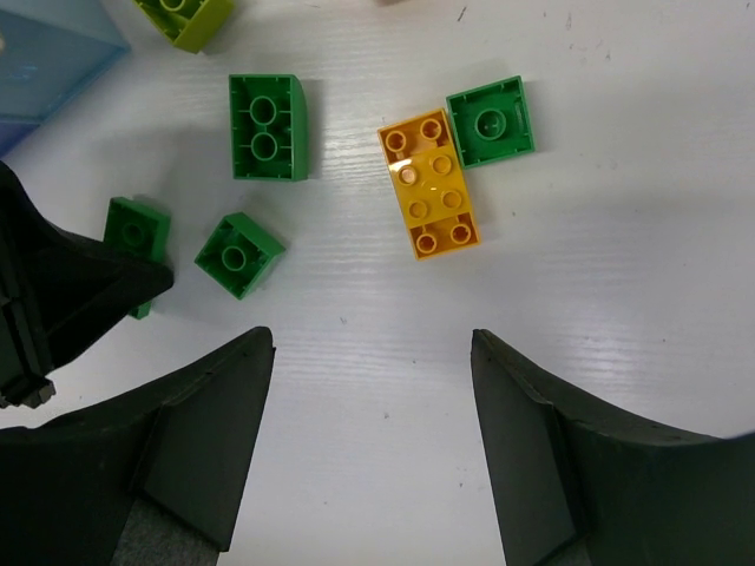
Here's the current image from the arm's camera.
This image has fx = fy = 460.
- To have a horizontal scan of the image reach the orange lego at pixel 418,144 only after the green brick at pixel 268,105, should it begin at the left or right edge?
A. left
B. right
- A
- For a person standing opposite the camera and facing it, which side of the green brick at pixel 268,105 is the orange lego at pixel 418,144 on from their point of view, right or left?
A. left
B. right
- A
